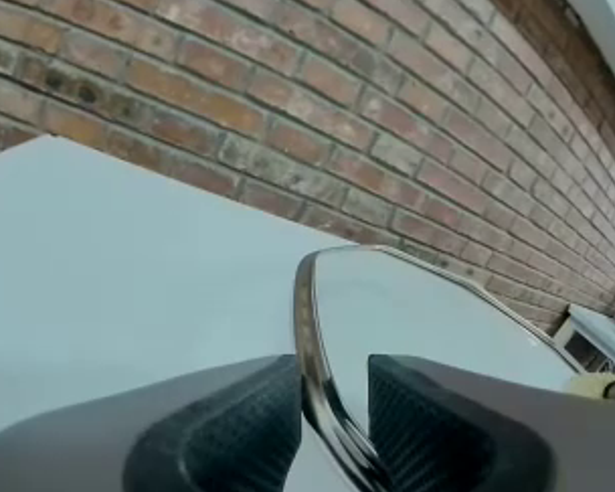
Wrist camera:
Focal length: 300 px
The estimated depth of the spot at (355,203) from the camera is 57.6 centimetres.
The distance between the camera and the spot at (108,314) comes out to 16.8 centimetres.
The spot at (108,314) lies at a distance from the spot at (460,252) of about 73.3 centimetres.
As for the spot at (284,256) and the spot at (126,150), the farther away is the spot at (126,150).
